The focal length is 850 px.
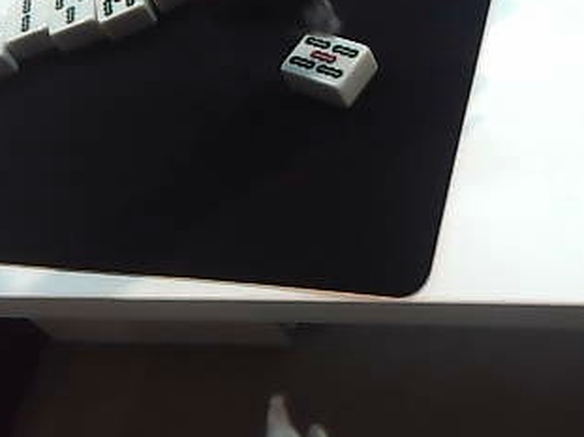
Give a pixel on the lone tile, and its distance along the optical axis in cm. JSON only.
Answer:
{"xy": [329, 68], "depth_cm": 46.7}

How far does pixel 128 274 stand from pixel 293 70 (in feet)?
0.464

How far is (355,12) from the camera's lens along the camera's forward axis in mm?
516

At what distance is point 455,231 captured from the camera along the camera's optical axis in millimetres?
407

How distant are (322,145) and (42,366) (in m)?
1.108

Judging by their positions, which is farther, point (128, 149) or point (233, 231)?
point (128, 149)

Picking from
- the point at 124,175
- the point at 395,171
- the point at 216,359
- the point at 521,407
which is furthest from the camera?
the point at 216,359

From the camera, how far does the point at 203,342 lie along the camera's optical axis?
1.370 metres

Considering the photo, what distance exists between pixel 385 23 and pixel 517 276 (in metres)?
0.190

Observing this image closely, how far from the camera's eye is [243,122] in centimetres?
49.7

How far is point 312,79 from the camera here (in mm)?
468

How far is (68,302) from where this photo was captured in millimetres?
484

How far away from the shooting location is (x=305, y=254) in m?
0.430

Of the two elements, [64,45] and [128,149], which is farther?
[64,45]

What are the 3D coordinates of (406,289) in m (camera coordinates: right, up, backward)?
(0.053, -0.033, -0.399)

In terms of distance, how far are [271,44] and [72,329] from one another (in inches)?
38.84

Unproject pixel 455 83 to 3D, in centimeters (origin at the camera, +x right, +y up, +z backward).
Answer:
(8.9, 7.3, -45.5)

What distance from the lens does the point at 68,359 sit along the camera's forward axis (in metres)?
1.444
